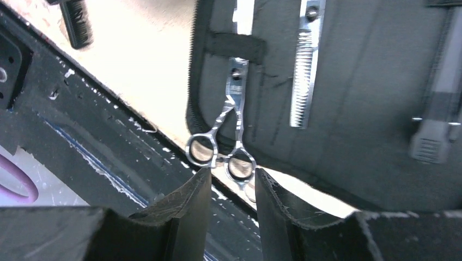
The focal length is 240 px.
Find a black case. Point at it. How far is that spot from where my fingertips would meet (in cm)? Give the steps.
Where the fingertips would meet: pixel (232, 175), depth ~ 14.8 cm
Black case: pixel (345, 155), depth ~ 16.4 cm
Forward = object depth - fingertip depth = 16.4 - 14.8 = 1.6 cm
Right of the fingertips ~ 7.8 cm
Down from the fingertips ~ -1.1 cm
Total distance = sqrt(forward**2 + right**2 + down**2) = sqrt(1.6**2 + 7.8**2 + (-1.1)**2) = 8.0 cm
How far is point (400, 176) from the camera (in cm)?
16.0
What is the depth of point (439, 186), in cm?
15.6
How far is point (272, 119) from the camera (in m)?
0.169
